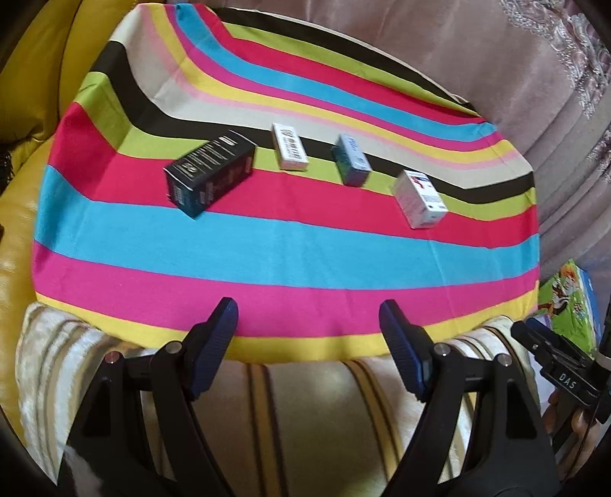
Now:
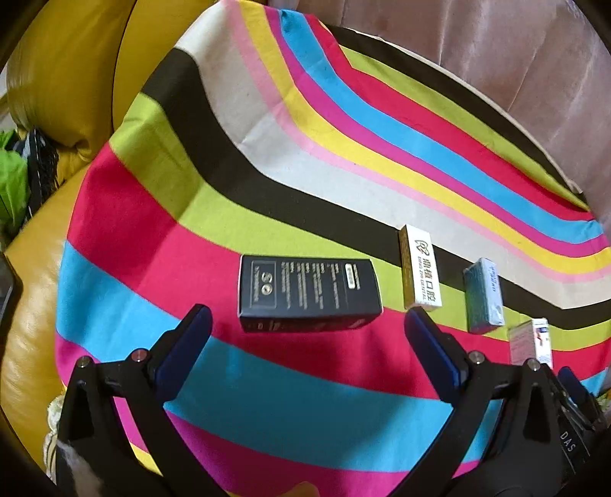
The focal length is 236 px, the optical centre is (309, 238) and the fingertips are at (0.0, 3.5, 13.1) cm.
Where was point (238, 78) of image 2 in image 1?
[149, 56]
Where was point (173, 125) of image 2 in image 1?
[113, 87]
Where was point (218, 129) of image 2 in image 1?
[138, 90]
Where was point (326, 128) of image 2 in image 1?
[213, 82]
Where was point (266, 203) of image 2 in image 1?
[174, 131]
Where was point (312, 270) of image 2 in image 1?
[207, 148]
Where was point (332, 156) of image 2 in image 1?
[218, 99]
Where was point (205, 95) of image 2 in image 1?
[130, 68]
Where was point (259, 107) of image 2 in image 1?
[164, 73]
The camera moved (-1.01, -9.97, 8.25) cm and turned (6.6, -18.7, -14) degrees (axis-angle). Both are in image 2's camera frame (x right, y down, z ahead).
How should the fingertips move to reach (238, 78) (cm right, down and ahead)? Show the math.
Match in image 1: (149, 56)
Lens distortion: too large to triangulate
Depth: about 17.5 cm
Right of the camera: about -6.6 cm
Down from the camera: about -14.8 cm
From the fingertips = (right, down, depth) - fingertips = (-6.6, -14.8, 17.5) - (0.0, 3.5, 13.1) = (-6.6, -18.3, 4.4) cm
Between the fingers? no
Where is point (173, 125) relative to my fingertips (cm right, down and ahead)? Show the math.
Match in image 1: (113, 87)
Lens distortion: too large to triangulate
Depth: about 13.7 cm
Right of the camera: about -9.9 cm
Down from the camera: about -8.2 cm
From the fingertips = (right, down, depth) - fingertips = (-9.9, -8.2, 13.7) - (0.0, 3.5, 13.1) = (-9.9, -11.7, 0.6) cm
Between the fingers? no
